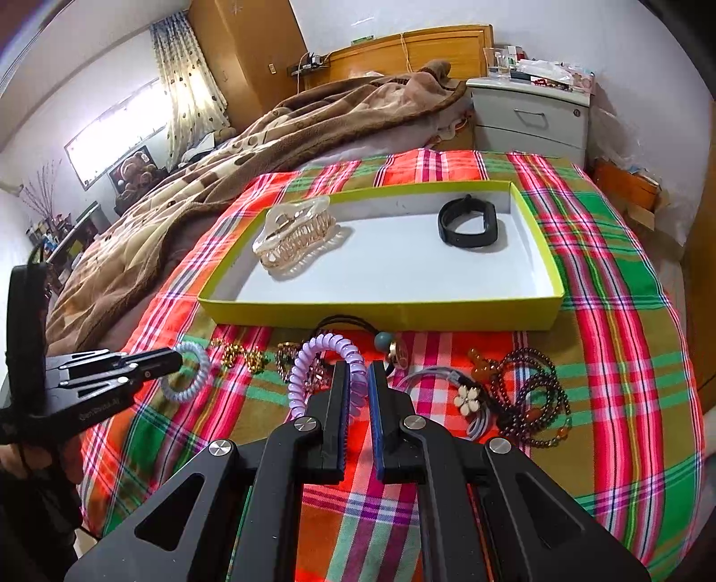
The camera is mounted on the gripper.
the teal bead at (381, 340) depth value = 6.5 in.
camera-nearest of pixel (321, 186) and pixel (165, 335) = Pixel (165, 335).
range pixel (165, 335) to the nightstand at (532, 116) = 39.1 in.
farther one between the yellow-green box at (380, 309) and the nightstand at (532, 116) = The nightstand.
farther from camera (pixel (341, 383) vs pixel (269, 342)) = Pixel (269, 342).
more distant of pixel (372, 365) / pixel (552, 202) = Pixel (552, 202).
straight-line distance the teal bead at (381, 340) to the yellow-green box at (380, 309) = 0.7 in.
measured depth of pixel (528, 151) = 25.7 in.
